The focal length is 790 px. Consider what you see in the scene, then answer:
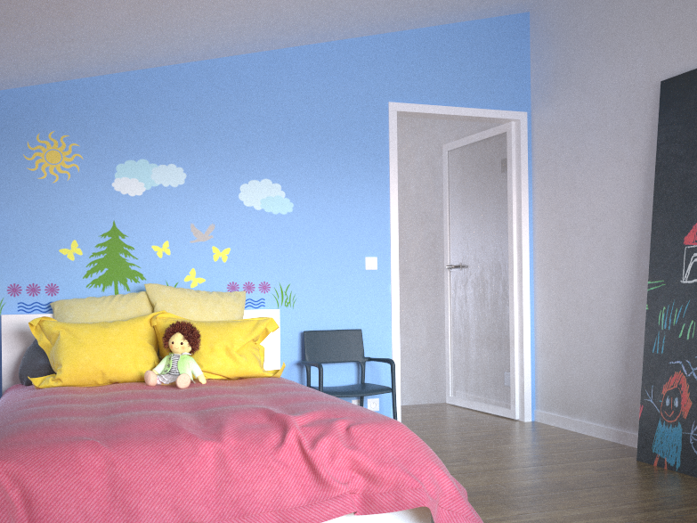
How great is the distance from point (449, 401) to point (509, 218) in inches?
63.5

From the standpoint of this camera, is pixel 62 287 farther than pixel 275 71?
No

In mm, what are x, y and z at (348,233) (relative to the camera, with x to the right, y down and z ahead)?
(0, -174, 5001)

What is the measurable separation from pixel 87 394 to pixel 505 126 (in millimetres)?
3427

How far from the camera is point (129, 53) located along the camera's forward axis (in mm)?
4236

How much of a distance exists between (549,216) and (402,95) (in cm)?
126

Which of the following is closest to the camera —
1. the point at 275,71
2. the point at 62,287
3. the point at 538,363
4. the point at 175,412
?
the point at 175,412

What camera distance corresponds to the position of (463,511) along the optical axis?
106 inches

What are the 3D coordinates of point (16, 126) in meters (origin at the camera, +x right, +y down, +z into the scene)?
(-1.83, -0.74, 4.36)

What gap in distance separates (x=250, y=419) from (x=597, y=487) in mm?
1733

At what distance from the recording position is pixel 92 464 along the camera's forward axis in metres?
2.44

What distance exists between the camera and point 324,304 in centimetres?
493

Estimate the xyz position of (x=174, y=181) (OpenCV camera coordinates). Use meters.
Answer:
(-1.03, -0.47, 4.64)

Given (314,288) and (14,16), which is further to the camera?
(314,288)

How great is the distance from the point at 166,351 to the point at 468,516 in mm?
1892

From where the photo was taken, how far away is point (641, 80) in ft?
14.6

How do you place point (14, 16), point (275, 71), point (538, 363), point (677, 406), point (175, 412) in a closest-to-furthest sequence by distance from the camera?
point (175, 412) → point (14, 16) → point (677, 406) → point (275, 71) → point (538, 363)

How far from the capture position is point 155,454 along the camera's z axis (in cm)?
251

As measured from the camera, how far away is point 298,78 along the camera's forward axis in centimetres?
493

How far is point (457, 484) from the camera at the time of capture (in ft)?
9.54

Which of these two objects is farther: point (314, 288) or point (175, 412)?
point (314, 288)

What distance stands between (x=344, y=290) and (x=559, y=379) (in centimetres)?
153

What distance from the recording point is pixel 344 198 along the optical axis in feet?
16.4
